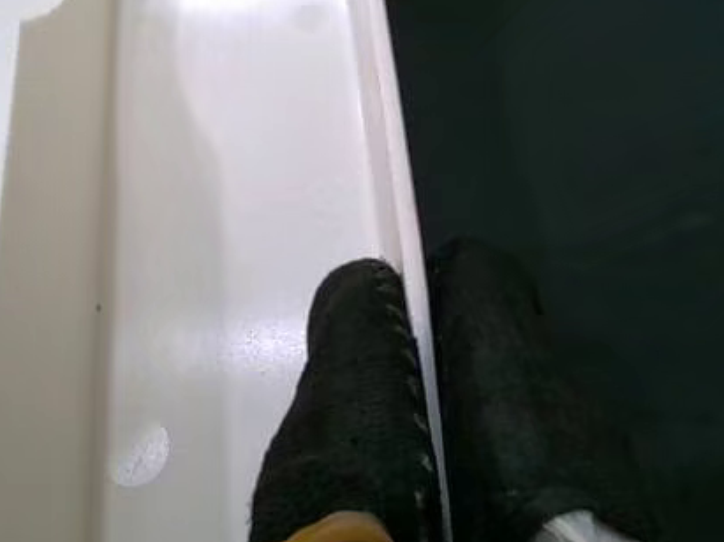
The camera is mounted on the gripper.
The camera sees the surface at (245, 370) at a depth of 0.12 meters.
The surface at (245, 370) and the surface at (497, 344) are 0.06 meters apart.
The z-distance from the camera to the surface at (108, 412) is 0.12 meters.
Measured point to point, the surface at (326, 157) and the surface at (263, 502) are 0.08 meters apart.
